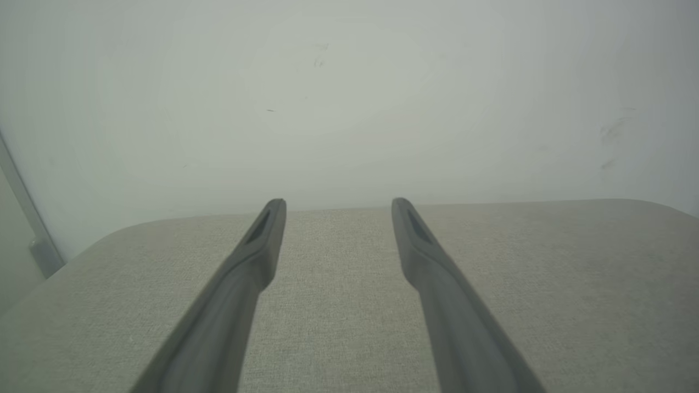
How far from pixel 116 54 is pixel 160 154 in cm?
20.8

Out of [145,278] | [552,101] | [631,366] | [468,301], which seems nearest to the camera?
[468,301]

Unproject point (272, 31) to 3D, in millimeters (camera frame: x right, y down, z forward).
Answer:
(-146, -316, 502)

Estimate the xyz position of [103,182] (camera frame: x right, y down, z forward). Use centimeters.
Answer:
(-57.6, -3.2, 61.3)

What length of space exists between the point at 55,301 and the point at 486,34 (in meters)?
0.804

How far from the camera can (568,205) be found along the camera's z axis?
485 millimetres

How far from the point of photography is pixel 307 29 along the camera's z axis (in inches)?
19.87

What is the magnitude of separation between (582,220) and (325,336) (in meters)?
0.448

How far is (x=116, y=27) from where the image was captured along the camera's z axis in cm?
47.8

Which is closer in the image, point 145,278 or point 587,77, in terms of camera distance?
point 145,278

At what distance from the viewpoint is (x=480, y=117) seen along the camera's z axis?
1.965ft

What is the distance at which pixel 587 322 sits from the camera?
258mm

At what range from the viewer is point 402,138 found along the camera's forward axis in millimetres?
608

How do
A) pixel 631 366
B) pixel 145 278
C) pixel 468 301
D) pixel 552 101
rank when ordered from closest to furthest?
pixel 468 301 → pixel 631 366 → pixel 145 278 → pixel 552 101

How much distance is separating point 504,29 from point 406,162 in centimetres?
33.1

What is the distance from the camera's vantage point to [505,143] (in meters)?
0.630

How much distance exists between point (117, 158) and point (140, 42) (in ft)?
0.860

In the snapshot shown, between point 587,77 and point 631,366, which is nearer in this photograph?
point 631,366

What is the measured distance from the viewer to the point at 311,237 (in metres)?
0.403

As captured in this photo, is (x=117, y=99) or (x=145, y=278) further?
(x=117, y=99)

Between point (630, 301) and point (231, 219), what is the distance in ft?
1.815

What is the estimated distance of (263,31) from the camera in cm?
50.1

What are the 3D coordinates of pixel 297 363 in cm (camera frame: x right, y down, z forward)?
(-4.4, 14.3, 23.3)
